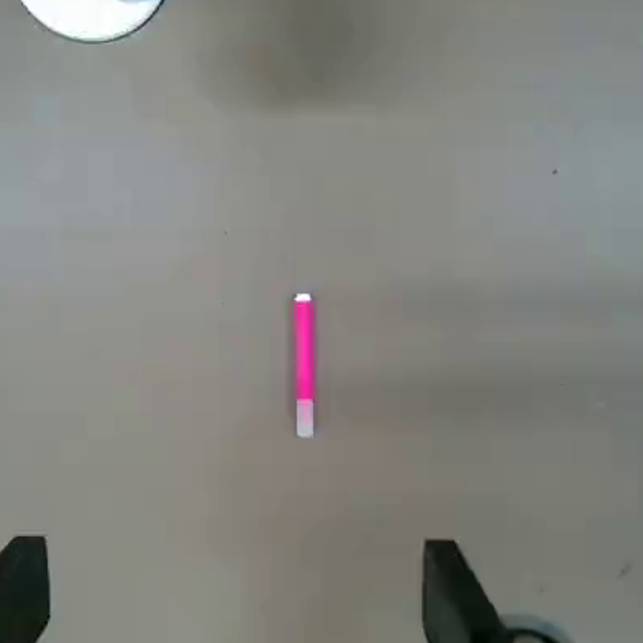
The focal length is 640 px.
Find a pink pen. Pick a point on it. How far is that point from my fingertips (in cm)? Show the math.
Where the fingertips would meet: at (239, 548), depth ≈ 15.6 cm
Pink pen: at (305, 363), depth ≈ 58.4 cm
Forward = object depth - fingertip depth = 58.4 - 15.6 = 42.8 cm
Right of the fingertips ≈ 3.8 cm
Down from the fingertips ≈ -3.1 cm
Distance = √(forward² + right² + down²) = √(42.8² + 3.8² + (-3.1)²) = 43.1 cm
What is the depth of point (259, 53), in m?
0.55
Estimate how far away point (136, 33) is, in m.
0.54
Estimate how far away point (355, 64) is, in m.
0.55
